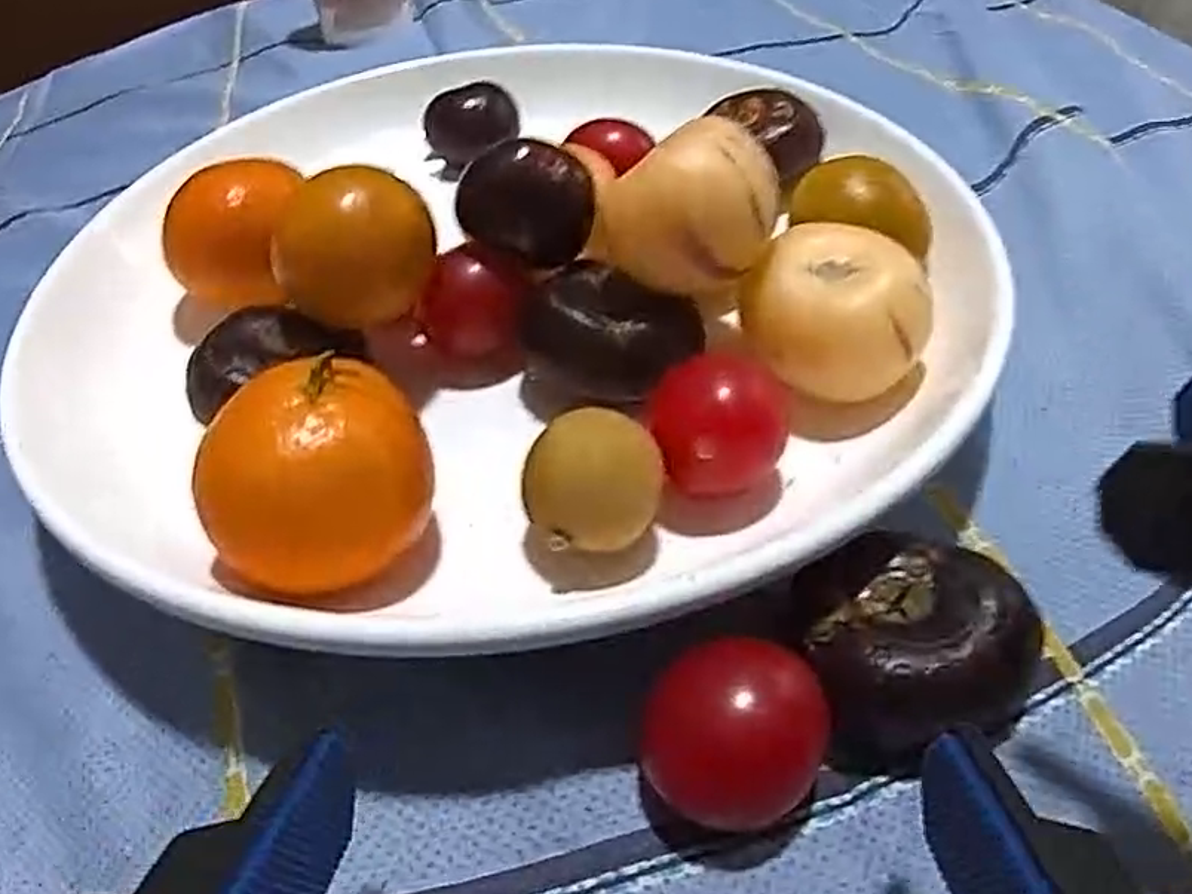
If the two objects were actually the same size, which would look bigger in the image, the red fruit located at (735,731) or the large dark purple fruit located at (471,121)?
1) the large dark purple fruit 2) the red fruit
2)
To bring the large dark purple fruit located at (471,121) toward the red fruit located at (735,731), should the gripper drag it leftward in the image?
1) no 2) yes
1)
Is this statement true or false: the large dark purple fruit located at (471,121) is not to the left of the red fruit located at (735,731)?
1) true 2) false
2)
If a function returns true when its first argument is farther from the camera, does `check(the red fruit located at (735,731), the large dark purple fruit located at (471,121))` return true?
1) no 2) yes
1)
